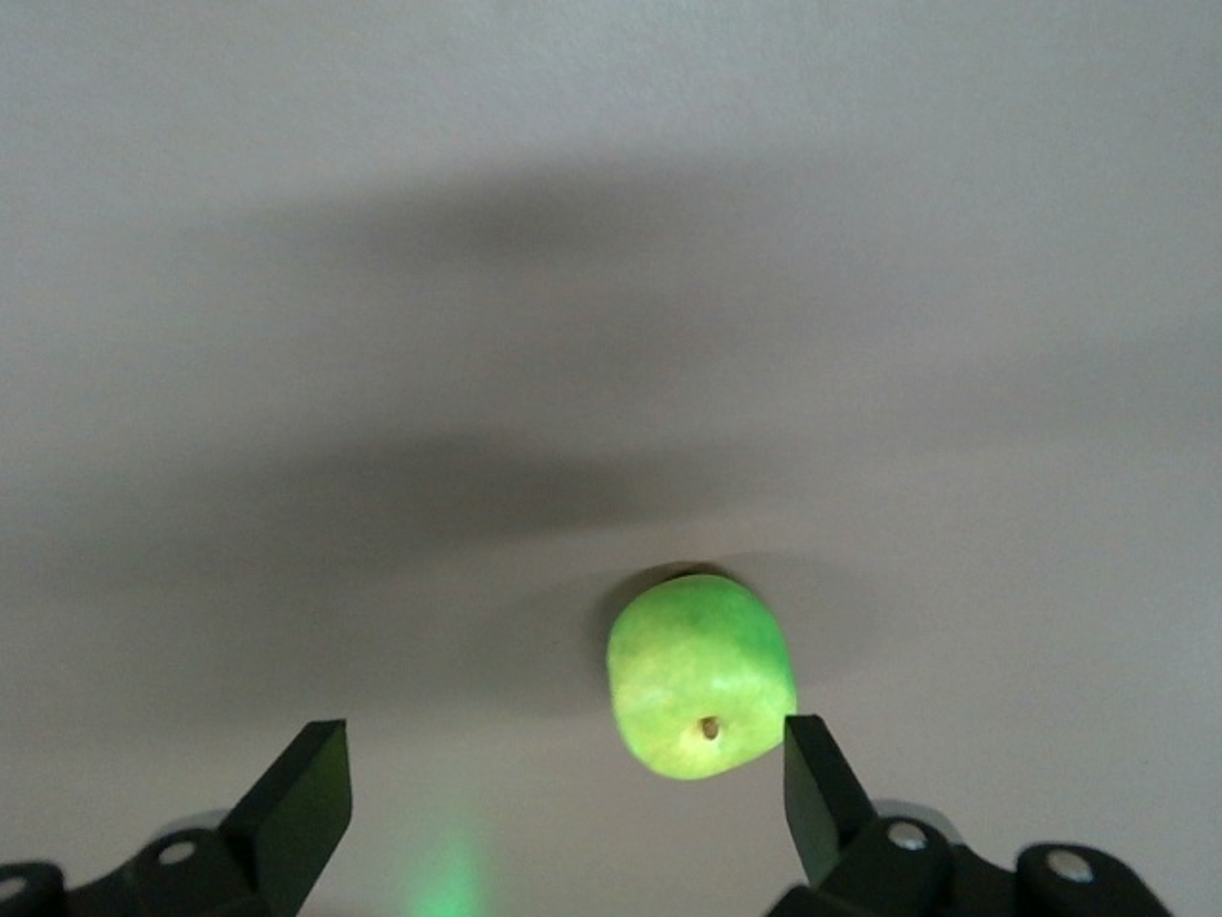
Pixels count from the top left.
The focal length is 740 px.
the green apple measured width:
7.2cm.
